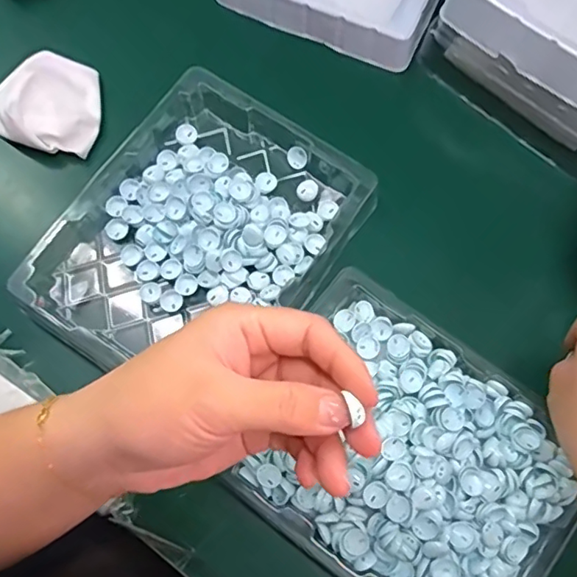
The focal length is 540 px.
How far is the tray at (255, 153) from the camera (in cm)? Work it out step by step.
Edge pixels: (295, 124), (96, 365)
Real size ≈ 22.6 cm
Apparent size = √((295 − 96)² + (365 − 124)²) = 313 px
Depth = focal length × real size / apparent size = 540 × 22.6 / 313 = 39.0 cm
